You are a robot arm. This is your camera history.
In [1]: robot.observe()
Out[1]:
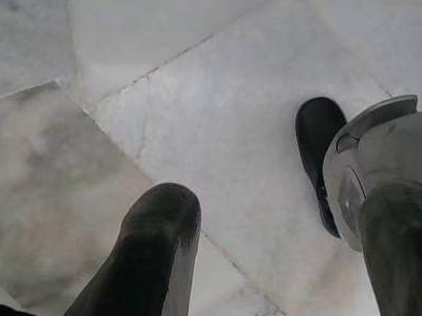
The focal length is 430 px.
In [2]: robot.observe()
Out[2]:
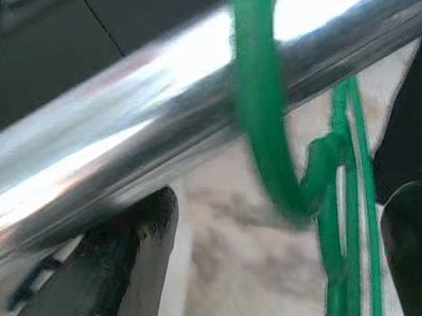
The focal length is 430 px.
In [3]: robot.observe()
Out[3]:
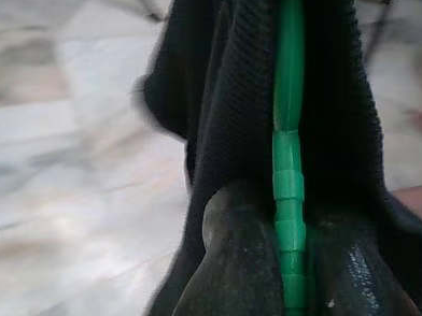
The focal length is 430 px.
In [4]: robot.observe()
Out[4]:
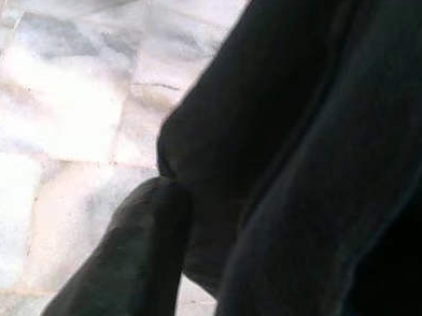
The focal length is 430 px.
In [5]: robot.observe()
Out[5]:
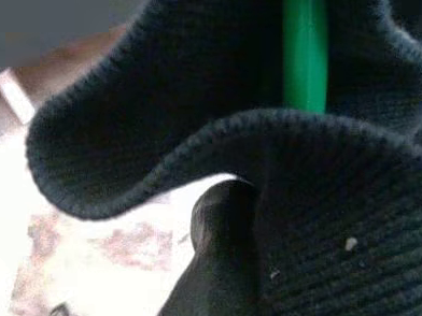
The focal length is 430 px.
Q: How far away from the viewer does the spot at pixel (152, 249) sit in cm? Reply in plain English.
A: The estimated depth of the spot at pixel (152, 249) from the camera is 84.6 cm.
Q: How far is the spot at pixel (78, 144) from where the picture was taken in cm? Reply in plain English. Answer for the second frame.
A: The spot at pixel (78, 144) sits 7.4 cm from the camera.
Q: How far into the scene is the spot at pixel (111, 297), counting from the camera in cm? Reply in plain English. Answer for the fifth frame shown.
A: The depth of the spot at pixel (111, 297) is 79.8 cm.
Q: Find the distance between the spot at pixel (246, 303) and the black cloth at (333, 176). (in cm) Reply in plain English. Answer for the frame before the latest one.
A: The distance from the spot at pixel (246, 303) to the black cloth at (333, 176) is 2.9 cm.
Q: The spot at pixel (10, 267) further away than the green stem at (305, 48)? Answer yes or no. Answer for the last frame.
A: Yes
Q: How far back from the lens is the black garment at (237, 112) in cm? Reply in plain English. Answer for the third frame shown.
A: Looking through the camera, the black garment at (237, 112) is about 8.5 cm away.
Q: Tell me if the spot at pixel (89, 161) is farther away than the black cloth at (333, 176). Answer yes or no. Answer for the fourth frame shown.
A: Yes
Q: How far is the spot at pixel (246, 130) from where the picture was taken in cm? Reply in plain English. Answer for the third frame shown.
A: Measured from the camera, the spot at pixel (246, 130) is 8.6 cm away.
